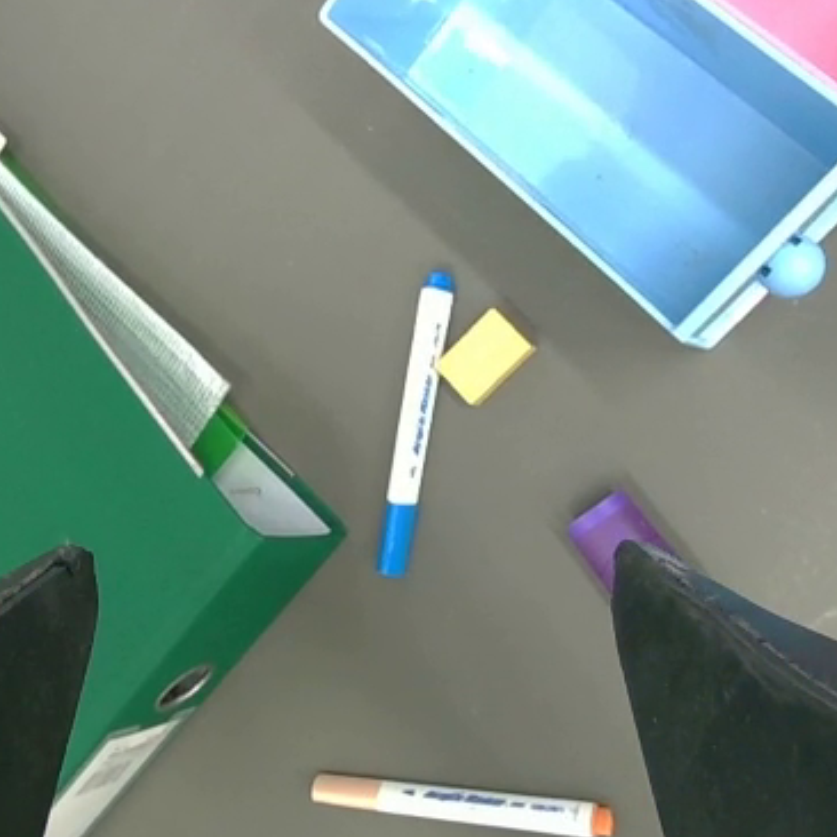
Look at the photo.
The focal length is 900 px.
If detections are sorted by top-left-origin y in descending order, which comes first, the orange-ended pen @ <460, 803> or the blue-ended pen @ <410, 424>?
The orange-ended pen.
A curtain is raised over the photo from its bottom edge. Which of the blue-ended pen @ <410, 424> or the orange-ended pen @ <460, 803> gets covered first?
The orange-ended pen.
